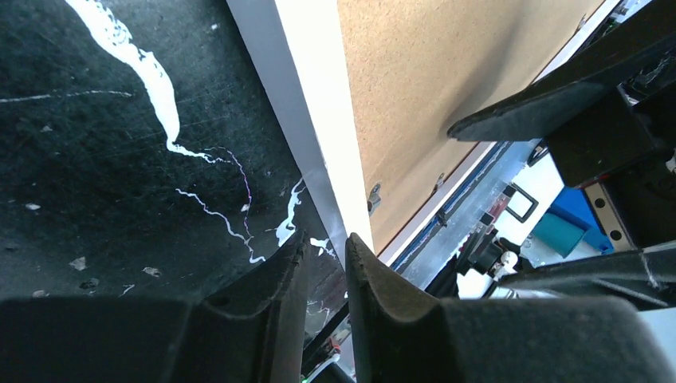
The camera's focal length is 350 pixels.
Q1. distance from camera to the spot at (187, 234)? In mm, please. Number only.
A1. 113

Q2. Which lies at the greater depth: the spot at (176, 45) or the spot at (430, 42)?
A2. spot at (430, 42)

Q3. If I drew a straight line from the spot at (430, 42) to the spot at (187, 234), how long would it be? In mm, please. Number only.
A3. 117

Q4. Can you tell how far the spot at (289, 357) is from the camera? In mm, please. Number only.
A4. 98

